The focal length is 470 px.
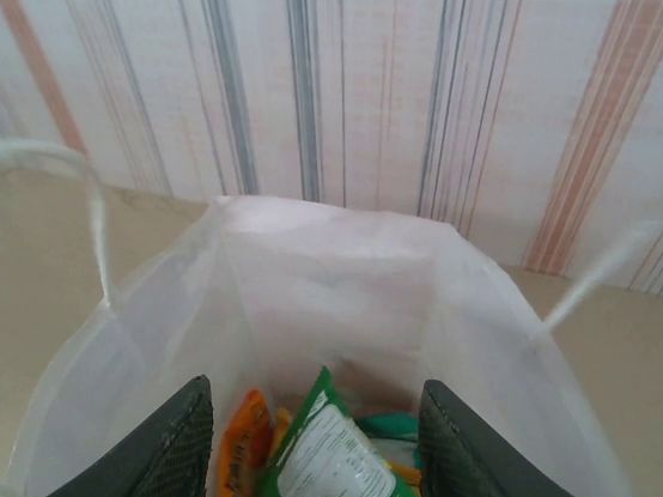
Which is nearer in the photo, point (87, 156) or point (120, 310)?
point (120, 310)

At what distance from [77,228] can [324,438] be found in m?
0.512

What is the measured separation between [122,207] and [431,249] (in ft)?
1.775

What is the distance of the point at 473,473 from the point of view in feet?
0.222

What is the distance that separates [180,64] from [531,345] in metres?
0.458

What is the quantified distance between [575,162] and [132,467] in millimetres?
455

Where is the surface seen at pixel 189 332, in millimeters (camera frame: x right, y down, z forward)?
(-72, 42, 237)

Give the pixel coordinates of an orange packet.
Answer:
(247, 450)

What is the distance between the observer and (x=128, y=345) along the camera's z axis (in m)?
0.198

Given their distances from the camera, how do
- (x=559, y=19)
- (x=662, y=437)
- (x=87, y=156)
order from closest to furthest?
(x=559, y=19), (x=662, y=437), (x=87, y=156)

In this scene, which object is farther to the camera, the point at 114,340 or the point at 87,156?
the point at 87,156

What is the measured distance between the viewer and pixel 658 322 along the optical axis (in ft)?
1.571

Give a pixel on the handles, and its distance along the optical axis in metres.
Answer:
(99, 232), 0.599 metres

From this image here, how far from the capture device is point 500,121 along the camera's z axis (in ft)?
1.398

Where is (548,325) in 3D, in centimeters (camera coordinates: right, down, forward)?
(21.8, 7.7, 48.0)

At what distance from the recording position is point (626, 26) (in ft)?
1.138

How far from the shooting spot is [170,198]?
0.646 m

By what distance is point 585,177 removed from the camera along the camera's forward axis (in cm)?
43.8

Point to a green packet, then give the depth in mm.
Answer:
[334,468], 237 mm

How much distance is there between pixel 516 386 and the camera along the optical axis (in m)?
0.189
